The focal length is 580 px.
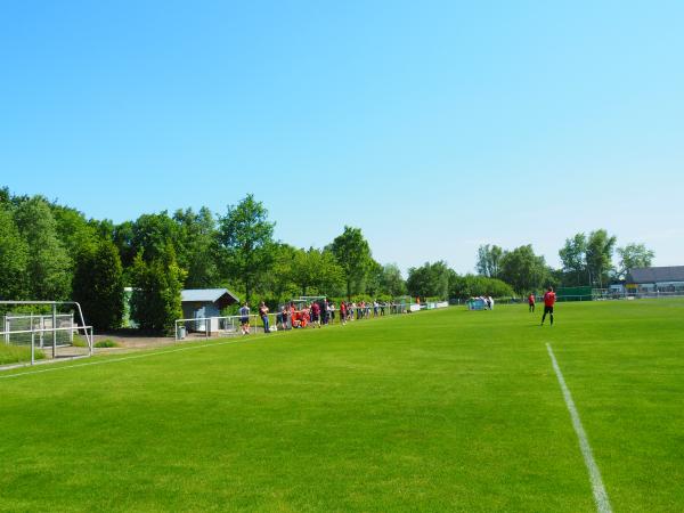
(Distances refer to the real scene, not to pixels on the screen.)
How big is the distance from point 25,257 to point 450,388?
5906cm

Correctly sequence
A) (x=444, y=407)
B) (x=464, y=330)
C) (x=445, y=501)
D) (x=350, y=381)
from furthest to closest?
(x=464, y=330), (x=350, y=381), (x=444, y=407), (x=445, y=501)

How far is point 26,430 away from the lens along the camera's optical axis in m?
8.23

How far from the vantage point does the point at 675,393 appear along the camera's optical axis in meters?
9.15

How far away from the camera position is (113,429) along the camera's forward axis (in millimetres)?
8070

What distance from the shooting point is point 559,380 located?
10930 mm

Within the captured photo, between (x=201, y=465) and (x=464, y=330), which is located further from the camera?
(x=464, y=330)

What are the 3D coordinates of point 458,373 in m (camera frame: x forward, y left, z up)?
(12.26, -2.47, -2.47)

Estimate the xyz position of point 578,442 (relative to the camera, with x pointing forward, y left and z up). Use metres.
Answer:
(6.52, -2.66, -2.10)

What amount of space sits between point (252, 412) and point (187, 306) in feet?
131

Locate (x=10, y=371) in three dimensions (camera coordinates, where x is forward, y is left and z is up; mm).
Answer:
(15977, 9131, -3159)

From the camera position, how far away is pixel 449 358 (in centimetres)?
1516

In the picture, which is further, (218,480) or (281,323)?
(281,323)

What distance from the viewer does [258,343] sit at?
2455cm

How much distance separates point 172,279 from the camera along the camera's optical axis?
37.0 metres

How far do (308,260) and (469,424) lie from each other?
6462 centimetres

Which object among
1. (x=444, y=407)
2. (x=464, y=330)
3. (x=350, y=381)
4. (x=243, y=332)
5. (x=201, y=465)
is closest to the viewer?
(x=201, y=465)

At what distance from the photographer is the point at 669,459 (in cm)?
581

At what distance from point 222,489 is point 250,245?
5750 cm

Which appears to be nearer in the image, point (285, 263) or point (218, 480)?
point (218, 480)

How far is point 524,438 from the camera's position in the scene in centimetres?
679

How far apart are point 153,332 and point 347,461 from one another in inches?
1280

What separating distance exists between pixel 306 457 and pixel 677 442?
13.4 feet
